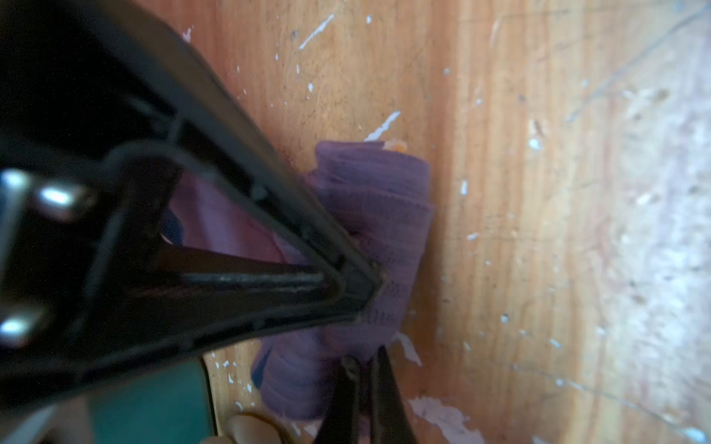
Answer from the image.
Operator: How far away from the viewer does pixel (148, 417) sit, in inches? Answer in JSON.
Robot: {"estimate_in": 6.4}
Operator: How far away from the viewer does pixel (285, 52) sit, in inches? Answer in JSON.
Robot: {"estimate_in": 4.6}
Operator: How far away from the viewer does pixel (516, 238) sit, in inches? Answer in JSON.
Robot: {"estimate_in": 3.0}
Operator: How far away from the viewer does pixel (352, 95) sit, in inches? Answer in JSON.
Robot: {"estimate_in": 4.0}
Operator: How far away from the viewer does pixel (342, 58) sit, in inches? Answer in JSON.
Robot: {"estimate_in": 4.0}
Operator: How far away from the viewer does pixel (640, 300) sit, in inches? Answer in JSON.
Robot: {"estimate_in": 2.5}
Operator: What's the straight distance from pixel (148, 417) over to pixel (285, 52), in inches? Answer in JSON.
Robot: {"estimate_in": 8.8}
